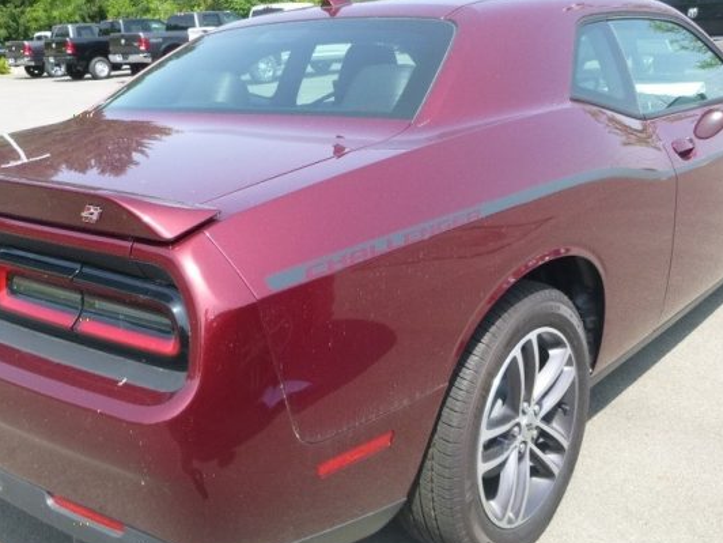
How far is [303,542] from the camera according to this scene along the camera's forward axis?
1925 millimetres

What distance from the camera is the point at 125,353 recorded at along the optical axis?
1850mm

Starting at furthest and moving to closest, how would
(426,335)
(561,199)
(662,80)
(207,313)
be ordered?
(662,80), (561,199), (426,335), (207,313)

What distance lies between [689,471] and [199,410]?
6.47 ft

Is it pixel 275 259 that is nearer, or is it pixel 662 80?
pixel 275 259

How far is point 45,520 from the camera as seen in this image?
2054 millimetres

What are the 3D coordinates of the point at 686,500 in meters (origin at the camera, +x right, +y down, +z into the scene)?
(1.05, 0.74, 2.79)

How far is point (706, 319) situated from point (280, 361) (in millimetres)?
3214

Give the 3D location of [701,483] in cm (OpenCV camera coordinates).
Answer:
(113, 70, 288)

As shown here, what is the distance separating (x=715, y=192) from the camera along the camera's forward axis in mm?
3457

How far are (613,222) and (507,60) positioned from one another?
2.04 feet

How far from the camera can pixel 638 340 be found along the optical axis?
10.4 feet

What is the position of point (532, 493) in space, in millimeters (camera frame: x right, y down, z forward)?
(516, 670, 2612)

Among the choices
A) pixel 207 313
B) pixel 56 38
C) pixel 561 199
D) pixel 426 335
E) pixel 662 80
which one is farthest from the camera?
pixel 56 38

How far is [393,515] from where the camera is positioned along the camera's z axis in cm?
216

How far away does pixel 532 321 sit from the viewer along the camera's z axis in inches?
94.7

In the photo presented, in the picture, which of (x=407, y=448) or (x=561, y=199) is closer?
(x=407, y=448)

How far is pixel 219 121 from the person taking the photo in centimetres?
276

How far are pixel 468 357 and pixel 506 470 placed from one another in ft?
1.48

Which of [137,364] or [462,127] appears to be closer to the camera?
[137,364]

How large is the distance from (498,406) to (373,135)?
850 millimetres

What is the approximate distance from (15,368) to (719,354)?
10.2 ft

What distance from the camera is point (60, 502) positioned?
6.57 feet
